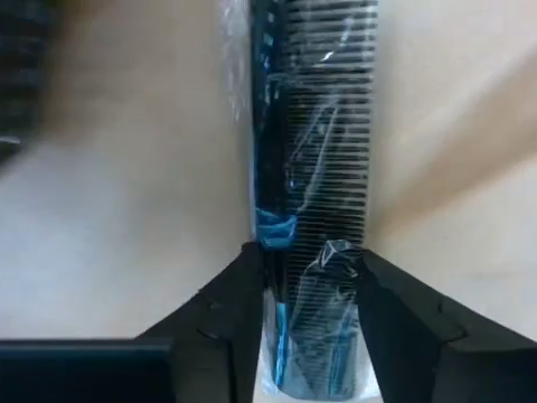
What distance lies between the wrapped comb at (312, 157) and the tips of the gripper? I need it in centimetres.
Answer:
approx. 3.4 cm
